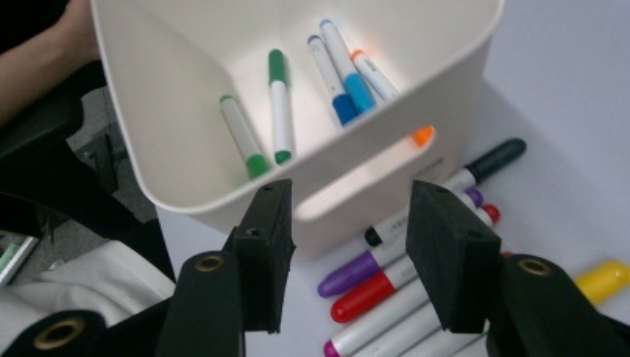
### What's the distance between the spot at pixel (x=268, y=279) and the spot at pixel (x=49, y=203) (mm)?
approx 538 millimeters

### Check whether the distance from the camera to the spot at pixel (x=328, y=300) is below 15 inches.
yes

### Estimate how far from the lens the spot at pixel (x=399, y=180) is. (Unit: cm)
19.7 centimeters from the camera.

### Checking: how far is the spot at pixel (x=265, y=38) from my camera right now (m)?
Close to 0.357 meters.

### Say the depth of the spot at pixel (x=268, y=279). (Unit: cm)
Around 7.2 centimeters.

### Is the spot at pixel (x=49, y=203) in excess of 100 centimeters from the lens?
no

